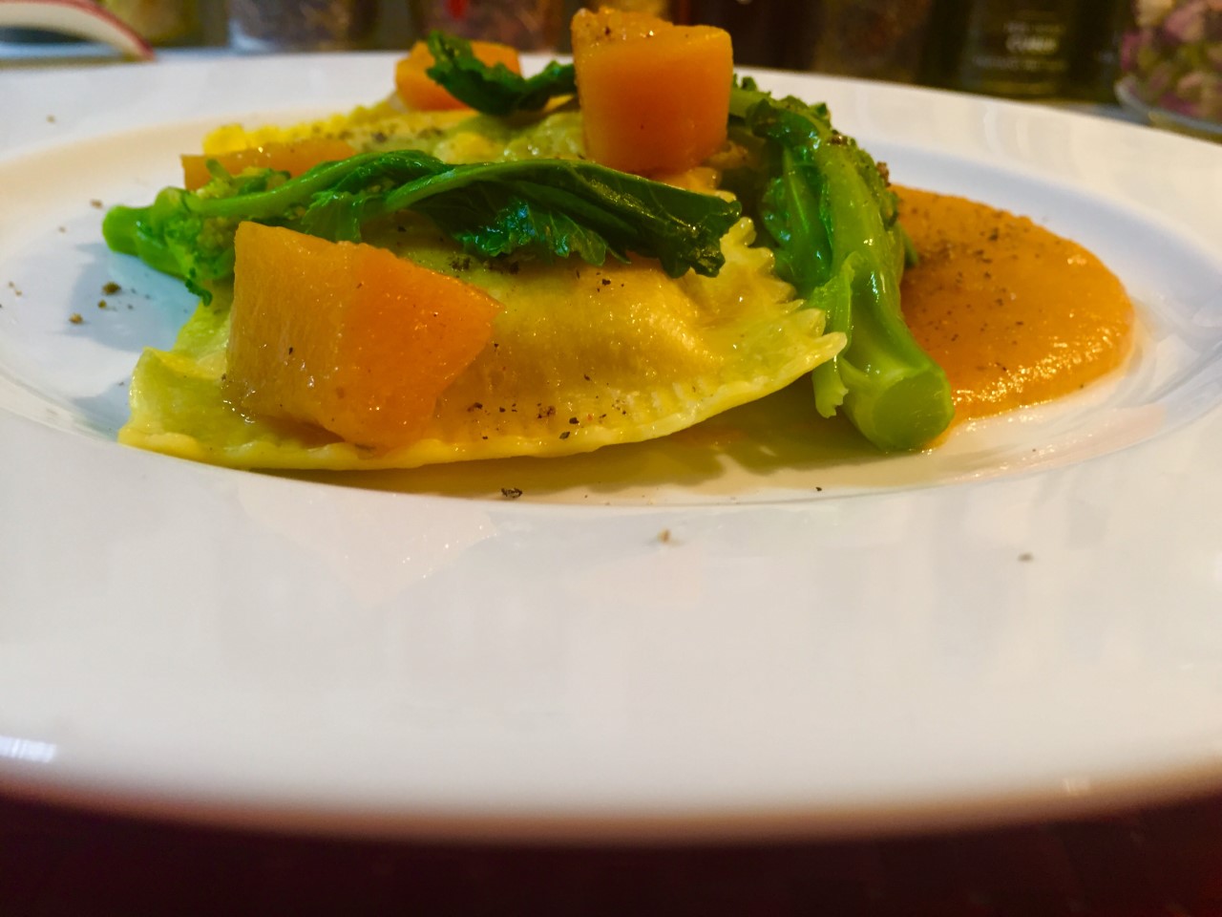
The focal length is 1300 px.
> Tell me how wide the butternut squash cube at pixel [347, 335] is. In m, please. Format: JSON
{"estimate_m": 0.028}
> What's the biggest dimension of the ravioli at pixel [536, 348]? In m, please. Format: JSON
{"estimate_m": 0.089}
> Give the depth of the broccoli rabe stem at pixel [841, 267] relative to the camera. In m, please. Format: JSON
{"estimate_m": 0.173}
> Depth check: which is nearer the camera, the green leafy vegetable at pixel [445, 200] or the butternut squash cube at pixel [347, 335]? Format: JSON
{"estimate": "butternut squash cube"}
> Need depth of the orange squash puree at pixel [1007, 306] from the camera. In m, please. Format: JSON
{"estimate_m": 0.196}
